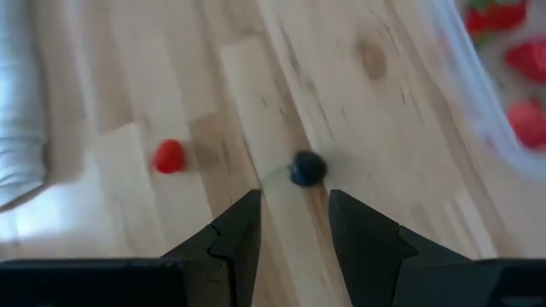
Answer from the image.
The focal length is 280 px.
Of the gripper's left or right sides in the wrist camera view, which one lacks the red berry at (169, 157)?
A. left B. right
B.

To spot the red berry near the beginning of an edge-to-edge sweep of the photo, should the sweep begin at the right or left edge?
A. left B. right
A.

If the robot was trying to centre the strawberry at (524, 55), did its aim overshoot to the right?
A. yes B. no
B.

Is the horizontal gap from the strawberry at (524, 55) to the left edge bigger than half the image width?
A. yes B. no
A.

If you index the photo as a matrix with rows counted from the top, does the red berry sit in a later row than the strawberry at (524, 55)?
A. yes B. no
A.

